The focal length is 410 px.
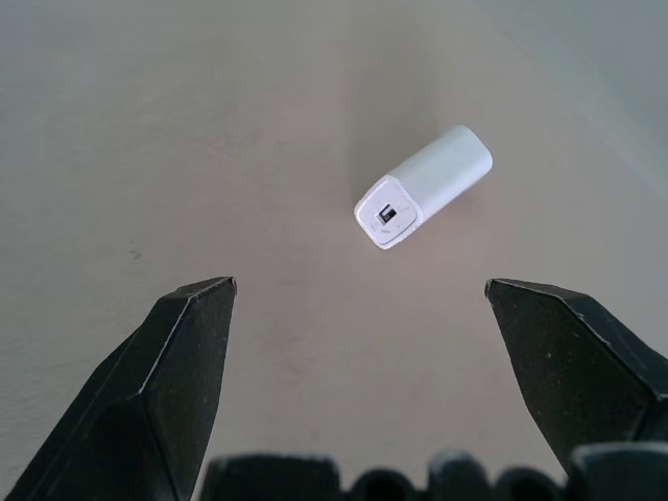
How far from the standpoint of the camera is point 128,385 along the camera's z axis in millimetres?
59

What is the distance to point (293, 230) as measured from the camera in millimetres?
168

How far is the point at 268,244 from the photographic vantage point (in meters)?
0.162

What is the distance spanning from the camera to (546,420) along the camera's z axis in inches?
3.07

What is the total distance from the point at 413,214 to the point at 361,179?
0.046 m

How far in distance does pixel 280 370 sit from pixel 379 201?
0.071 meters

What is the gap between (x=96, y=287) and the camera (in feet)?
0.446

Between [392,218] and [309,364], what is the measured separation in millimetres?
62

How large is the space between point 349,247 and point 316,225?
0.054 ft

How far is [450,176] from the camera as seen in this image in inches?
6.07

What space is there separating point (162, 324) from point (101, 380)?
0.012 m

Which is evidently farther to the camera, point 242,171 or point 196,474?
point 242,171

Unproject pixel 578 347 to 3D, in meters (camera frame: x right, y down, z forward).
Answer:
(0.042, 0.017, 0.069)

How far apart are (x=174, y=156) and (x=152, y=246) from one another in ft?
0.126

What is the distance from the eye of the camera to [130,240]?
145mm

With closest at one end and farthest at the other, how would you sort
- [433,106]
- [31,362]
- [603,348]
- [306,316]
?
[603,348] → [31,362] → [306,316] → [433,106]

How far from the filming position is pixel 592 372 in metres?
0.066

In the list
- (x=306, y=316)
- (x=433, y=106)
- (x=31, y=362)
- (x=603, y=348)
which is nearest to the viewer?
(x=603, y=348)

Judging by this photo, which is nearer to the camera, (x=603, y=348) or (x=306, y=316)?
(x=603, y=348)

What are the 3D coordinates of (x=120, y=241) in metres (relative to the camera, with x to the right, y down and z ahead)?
(-0.073, -0.003, 0.144)

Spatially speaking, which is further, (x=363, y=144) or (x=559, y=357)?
(x=363, y=144)

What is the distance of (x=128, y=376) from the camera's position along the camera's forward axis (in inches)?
2.37

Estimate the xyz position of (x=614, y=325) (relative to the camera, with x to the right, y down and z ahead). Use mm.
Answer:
(48, 13, 68)
